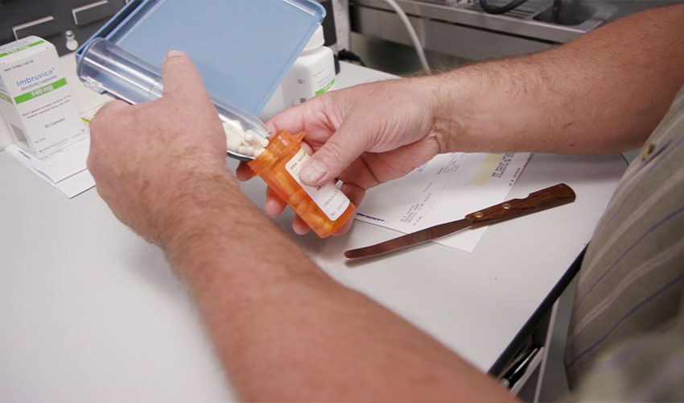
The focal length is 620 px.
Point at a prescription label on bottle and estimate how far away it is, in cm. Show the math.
Location: (321, 193)
Endpoints: (291, 159), (341, 214)
Apparent size = √((341 - 291)² + (214 - 159)²) = 74 px
Physical size ≈ 5.2 cm
Distance from the camera = focal length · physical size / apparent size = 620 · 5.2 / 74 = 43.6 cm
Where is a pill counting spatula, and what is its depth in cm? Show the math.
Location: (475, 220)
Endpoints: (344, 255), (573, 191)
Apparent size = √((573 - 344)² + (255 - 191)²) = 238 px
Physical size ≈ 18.1 cm
Distance from the camera = focal length · physical size / apparent size = 620 · 18.1 / 238 = 47.2 cm
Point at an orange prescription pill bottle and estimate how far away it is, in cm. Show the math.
Location: (297, 193)
Endpoints: (266, 147), (339, 228)
Apparent size = √((339 - 266)² + (228 - 147)²) = 109 px
Physical size ≈ 7.5 cm
Distance from the camera = focal length · physical size / apparent size = 620 · 7.5 / 109 = 42.7 cm
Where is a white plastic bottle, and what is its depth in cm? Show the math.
Location: (310, 72)
Endpoints: (291, 105), (322, 27)
Apparent size = √((322 - 291)² + (105 - 27)²) = 84 px
Physical size ≈ 8.0 cm
Distance from the camera = focal length · physical size / apparent size = 620 · 8.0 / 84 = 59.0 cm
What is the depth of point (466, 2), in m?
0.768
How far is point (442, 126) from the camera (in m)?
0.530
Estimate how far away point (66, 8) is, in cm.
59.4
